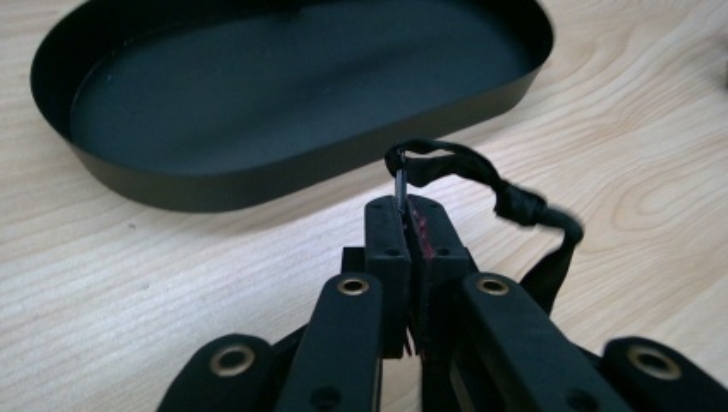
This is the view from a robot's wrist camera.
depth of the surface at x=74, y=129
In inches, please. 7.4 inches
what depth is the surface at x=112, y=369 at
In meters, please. 0.135 meters
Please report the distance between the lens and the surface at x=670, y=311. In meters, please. 0.175 meters
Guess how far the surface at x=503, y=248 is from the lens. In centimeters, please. 18.3 centimeters
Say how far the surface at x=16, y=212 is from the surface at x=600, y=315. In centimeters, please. 26.5 centimeters
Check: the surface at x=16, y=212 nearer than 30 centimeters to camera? yes
